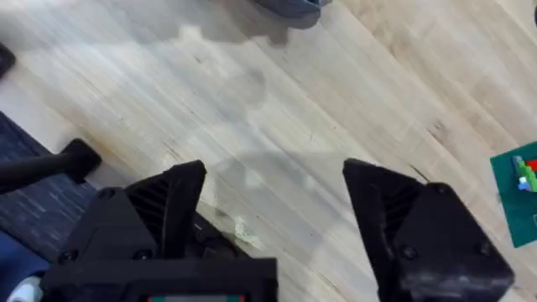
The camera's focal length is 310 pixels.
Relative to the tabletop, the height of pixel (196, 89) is 0 mm.
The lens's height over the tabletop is 462 mm.
